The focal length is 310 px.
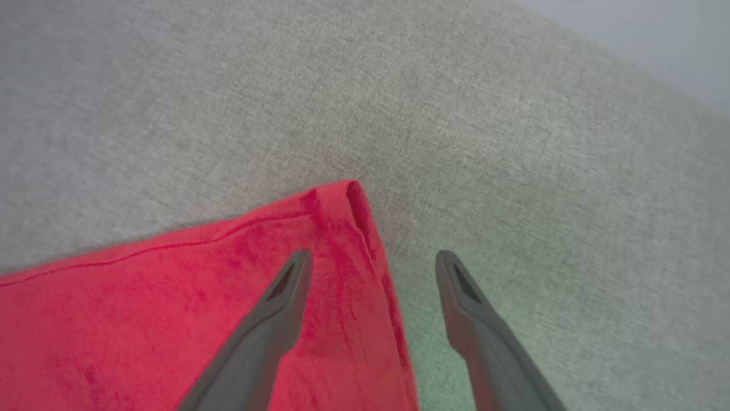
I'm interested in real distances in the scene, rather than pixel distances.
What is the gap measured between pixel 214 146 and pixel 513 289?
14.1cm

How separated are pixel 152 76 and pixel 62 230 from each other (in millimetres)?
73

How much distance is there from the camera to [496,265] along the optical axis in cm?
13.3

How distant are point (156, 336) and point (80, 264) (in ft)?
0.143

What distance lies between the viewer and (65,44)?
0.134 metres

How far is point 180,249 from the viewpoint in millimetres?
130

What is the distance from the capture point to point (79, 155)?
129mm

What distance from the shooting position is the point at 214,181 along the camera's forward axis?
13.2 cm

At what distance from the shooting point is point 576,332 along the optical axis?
13.3 cm

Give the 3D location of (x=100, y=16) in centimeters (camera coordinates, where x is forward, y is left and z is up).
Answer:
(13.7, 11.9, 8.5)

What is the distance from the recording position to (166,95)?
135mm

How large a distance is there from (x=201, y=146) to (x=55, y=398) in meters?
0.117

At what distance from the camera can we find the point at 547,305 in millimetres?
133

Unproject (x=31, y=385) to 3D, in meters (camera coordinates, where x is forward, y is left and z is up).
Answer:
(0.121, 0.135, -0.072)

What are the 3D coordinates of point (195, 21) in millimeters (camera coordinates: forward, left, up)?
(140, 77, 83)

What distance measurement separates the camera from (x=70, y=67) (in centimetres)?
13.3

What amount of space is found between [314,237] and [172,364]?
7.6 centimetres
